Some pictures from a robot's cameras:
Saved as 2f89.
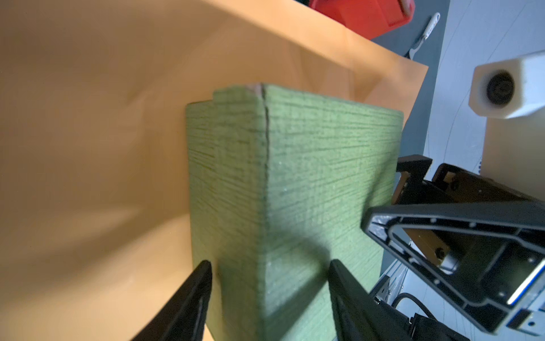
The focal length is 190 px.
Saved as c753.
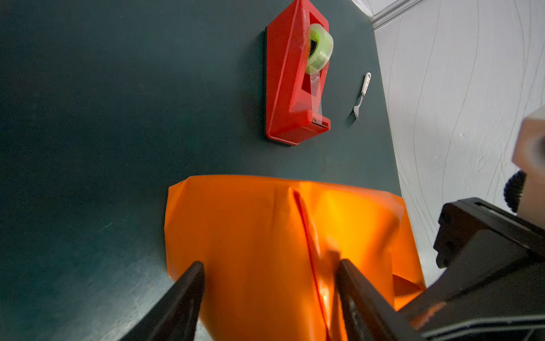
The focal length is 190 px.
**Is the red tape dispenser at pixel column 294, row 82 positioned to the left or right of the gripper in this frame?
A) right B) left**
A

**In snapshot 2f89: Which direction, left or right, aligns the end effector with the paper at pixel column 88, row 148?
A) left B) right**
A

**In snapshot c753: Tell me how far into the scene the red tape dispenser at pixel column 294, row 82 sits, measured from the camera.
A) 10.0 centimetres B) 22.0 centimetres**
B

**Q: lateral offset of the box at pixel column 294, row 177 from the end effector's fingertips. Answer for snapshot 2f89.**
Right 0.9 centimetres.

